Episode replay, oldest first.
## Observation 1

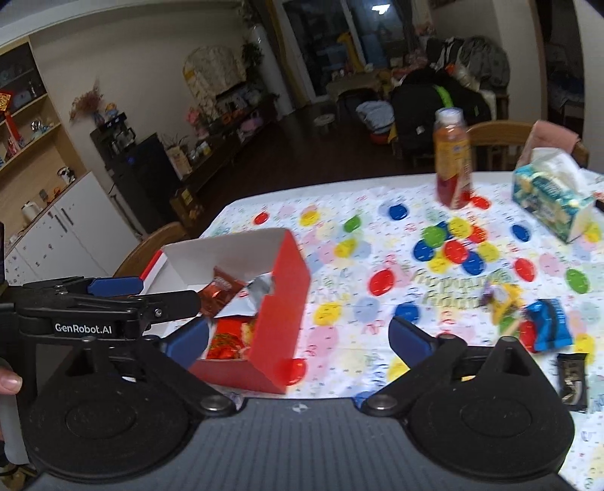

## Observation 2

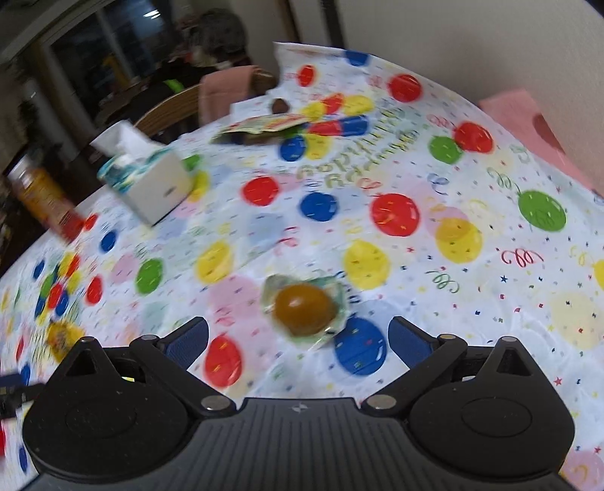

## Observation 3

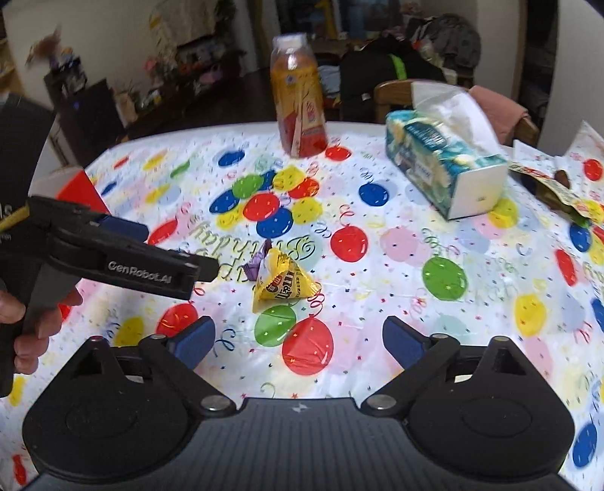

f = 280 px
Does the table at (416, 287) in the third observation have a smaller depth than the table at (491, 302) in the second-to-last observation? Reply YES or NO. NO
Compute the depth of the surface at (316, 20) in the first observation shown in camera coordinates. 3.46 m
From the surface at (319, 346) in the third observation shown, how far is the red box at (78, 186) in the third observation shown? 0.36 m
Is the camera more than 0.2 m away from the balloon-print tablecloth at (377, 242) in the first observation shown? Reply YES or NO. YES
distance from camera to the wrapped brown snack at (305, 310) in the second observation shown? 0.19 m
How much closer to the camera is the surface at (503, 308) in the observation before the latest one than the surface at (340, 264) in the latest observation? 0.11 m
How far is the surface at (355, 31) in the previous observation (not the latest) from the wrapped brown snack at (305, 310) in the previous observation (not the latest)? 0.68 m
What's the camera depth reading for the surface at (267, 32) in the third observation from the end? 3.61 m
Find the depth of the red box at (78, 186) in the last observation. 0.29 m
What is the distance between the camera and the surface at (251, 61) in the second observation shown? 1.58 m
